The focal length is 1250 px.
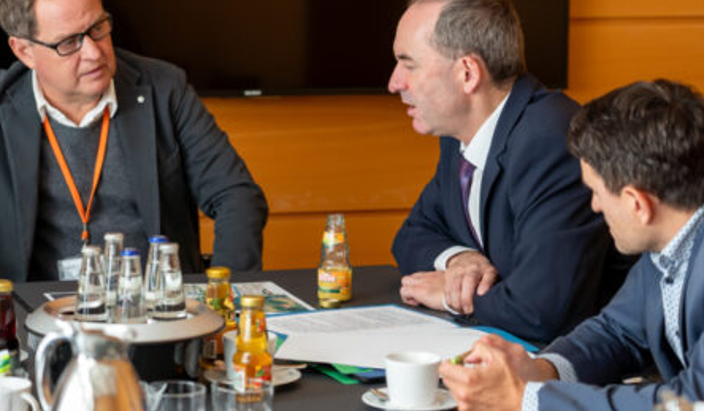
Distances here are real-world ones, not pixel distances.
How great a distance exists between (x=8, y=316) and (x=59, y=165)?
129cm

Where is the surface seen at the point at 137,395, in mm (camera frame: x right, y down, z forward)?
(-255, 226, 1488)

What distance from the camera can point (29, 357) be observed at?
86.5 inches

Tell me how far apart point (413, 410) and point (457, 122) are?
1132 millimetres

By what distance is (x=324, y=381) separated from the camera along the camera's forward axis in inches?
83.5

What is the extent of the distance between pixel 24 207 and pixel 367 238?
1835mm

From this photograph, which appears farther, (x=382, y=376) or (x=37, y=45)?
(x=37, y=45)

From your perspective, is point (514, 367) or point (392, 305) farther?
point (392, 305)

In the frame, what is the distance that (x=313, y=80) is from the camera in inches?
182

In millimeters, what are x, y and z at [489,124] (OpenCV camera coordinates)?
(319, -188, 2921)

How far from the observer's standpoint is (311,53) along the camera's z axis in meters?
4.59

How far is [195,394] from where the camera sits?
5.37 ft

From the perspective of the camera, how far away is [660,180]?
6.66ft

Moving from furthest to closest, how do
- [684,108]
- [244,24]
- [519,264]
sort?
[244,24] > [519,264] > [684,108]

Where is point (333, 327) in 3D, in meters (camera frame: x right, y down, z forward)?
(-0.04, 0.24, 2.42)

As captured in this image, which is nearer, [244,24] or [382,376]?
[382,376]

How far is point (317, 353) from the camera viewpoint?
2.22m

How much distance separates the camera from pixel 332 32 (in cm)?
459

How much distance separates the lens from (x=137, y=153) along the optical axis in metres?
3.38

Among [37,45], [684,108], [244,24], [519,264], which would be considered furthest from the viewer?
[244,24]

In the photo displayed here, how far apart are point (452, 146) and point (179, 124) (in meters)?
0.84

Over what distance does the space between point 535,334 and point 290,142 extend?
2.33 meters

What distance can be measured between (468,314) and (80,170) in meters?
1.28
